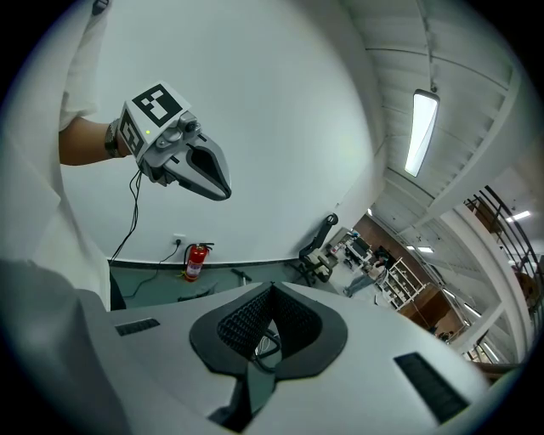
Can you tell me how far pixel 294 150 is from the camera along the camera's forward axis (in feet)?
2.807

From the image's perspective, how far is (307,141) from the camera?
848mm

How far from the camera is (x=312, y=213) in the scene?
60.27 inches

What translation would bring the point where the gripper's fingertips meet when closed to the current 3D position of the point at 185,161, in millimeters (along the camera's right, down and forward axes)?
(-117, -135, 47)

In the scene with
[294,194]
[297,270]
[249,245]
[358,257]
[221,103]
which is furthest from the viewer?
[358,257]

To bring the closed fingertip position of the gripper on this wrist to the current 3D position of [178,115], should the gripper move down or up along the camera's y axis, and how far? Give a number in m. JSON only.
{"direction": "up", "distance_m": 0.187}

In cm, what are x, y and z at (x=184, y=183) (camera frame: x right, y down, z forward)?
(-12.7, -5.1, 16.1)

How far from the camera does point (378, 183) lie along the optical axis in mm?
2216

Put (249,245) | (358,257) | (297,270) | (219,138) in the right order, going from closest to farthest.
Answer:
1. (219,138)
2. (249,245)
3. (297,270)
4. (358,257)

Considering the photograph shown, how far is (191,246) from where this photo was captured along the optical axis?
881mm

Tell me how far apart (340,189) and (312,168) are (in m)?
0.695

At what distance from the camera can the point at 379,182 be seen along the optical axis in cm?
218.7

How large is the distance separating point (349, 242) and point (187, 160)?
5.836 meters

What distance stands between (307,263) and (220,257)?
1.163 metres

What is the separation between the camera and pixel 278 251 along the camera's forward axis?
1.739 metres

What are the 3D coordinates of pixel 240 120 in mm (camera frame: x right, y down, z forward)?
(-169, -519, 571)

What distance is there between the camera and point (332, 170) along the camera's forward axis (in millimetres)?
1203

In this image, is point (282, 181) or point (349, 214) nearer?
point (282, 181)

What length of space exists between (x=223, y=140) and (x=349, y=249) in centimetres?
581.2

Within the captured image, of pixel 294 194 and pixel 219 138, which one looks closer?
pixel 219 138

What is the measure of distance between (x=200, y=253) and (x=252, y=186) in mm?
635

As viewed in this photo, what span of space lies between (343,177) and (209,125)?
4.736 ft

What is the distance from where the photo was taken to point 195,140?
16.5 centimetres

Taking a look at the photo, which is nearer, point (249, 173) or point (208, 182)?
point (208, 182)

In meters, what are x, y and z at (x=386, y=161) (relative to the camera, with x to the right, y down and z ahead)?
(2.063, -1.036, 1.783)

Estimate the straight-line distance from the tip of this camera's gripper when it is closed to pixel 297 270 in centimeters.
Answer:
207.5

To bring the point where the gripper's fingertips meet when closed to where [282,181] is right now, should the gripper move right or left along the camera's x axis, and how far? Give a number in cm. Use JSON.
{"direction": "right", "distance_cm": 8.2}
